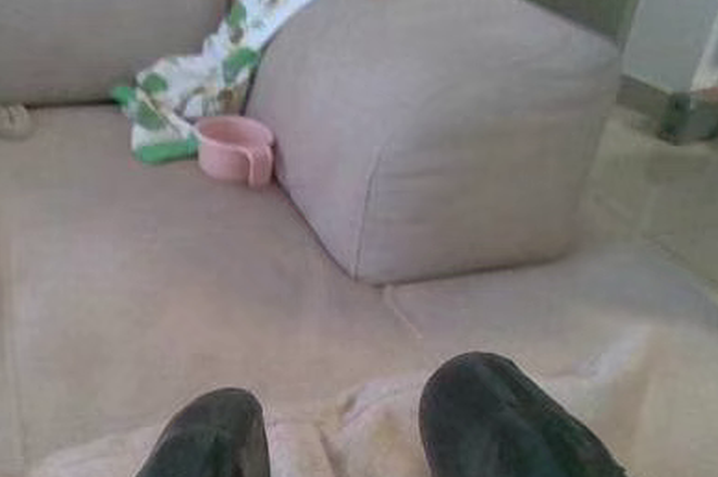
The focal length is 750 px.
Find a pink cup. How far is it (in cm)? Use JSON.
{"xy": [235, 143], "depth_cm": 71.7}
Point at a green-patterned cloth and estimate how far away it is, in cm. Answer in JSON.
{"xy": [178, 91], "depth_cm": 80.8}
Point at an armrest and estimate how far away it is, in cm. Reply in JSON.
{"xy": [433, 106], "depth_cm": 54.3}
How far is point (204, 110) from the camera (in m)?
0.795
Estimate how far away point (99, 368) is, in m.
0.492
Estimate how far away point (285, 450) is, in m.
0.244
